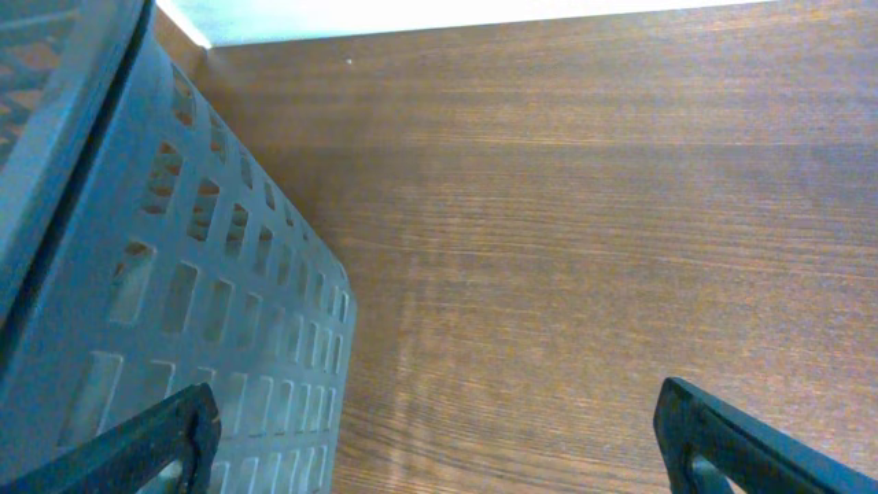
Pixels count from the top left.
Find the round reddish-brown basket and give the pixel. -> Not in view.
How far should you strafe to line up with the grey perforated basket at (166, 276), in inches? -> 3.7 to the left
